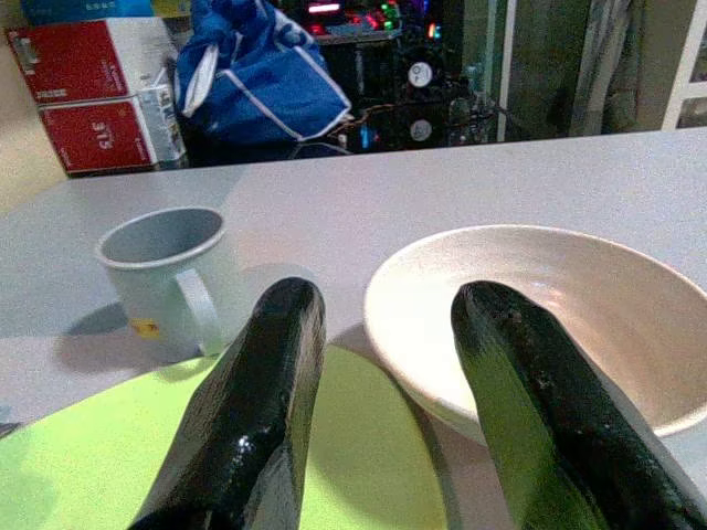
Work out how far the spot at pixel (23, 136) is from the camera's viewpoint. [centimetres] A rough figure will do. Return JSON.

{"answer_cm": 64}

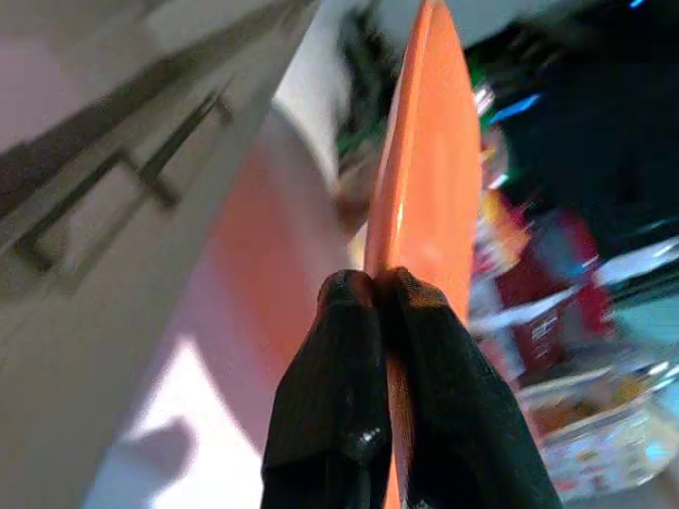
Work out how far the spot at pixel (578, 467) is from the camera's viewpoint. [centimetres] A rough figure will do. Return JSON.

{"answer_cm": 48}

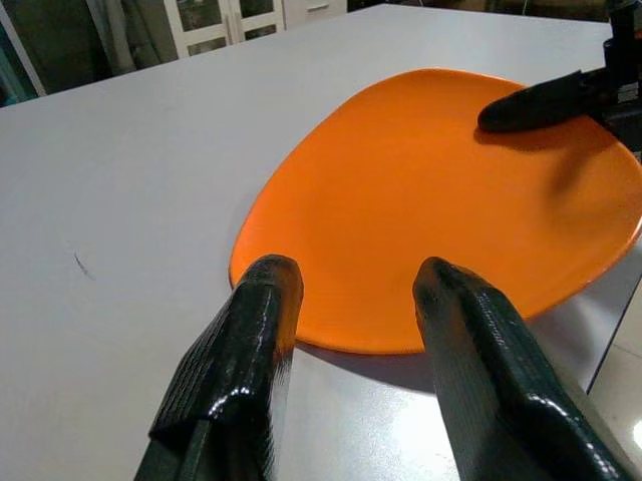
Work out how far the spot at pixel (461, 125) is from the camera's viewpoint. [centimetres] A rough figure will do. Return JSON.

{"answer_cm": 28}

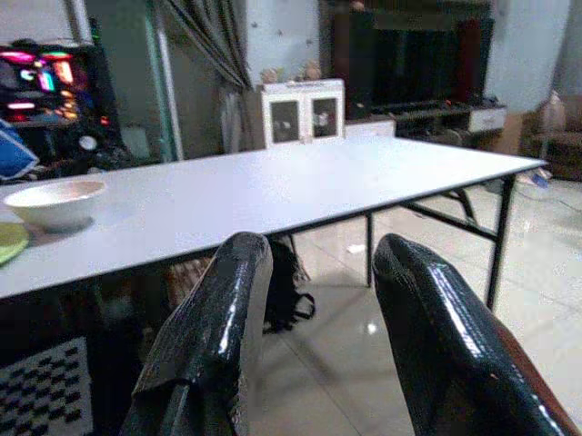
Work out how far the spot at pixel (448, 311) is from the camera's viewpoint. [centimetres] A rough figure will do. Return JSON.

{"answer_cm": 7}

